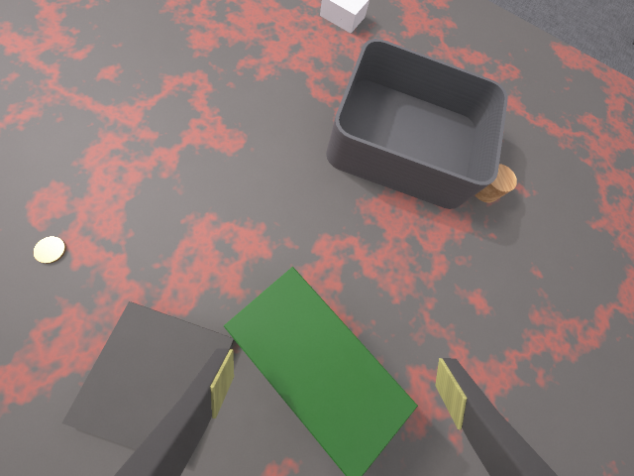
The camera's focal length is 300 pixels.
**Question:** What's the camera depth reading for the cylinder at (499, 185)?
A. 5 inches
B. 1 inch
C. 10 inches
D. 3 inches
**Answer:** C. 10 inches

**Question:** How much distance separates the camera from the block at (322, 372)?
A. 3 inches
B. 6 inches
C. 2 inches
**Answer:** B. 6 inches

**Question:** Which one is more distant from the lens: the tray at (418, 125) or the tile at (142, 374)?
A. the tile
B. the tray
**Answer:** B. the tray

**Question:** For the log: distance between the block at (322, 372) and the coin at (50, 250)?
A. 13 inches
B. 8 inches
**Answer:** B. 8 inches

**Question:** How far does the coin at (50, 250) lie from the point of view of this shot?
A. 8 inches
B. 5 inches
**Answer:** A. 8 inches

